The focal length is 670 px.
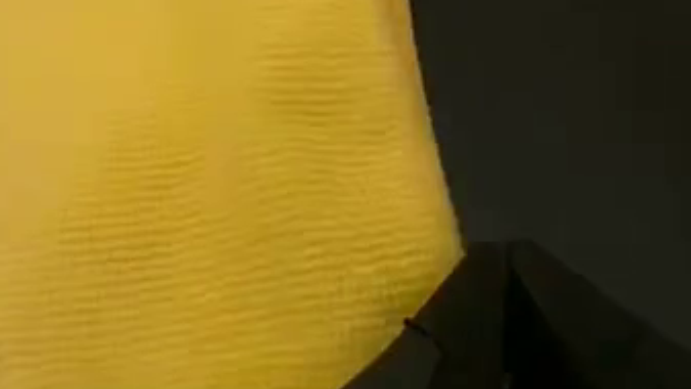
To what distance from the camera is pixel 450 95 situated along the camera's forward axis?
0.131m

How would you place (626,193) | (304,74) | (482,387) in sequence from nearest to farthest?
(482,387) < (626,193) < (304,74)

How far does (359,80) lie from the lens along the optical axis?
13.3 cm

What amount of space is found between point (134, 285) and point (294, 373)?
0.036 meters

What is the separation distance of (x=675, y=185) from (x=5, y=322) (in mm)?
125

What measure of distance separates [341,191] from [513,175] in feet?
0.105

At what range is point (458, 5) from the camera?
140 mm

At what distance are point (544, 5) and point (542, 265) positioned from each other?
6.7 cm

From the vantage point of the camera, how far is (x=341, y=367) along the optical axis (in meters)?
0.113

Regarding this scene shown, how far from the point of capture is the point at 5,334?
0.132m

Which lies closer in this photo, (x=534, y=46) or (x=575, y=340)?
(x=575, y=340)

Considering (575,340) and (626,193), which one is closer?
(575,340)

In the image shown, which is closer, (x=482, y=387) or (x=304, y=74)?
(x=482, y=387)

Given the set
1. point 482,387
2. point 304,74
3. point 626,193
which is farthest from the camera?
point 304,74

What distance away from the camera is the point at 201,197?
133mm

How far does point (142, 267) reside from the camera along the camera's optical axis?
0.429 feet

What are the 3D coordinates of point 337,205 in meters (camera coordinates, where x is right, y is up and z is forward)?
(-0.001, -0.002, 0.124)

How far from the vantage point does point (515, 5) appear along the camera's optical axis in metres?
0.136

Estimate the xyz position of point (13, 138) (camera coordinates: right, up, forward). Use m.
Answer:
(-0.070, 0.012, 0.152)

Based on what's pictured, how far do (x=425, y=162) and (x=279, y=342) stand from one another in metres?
0.041

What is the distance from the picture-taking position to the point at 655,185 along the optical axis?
0.369 feet

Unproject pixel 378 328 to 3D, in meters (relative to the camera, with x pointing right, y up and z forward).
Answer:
(0.006, -0.022, 0.113)
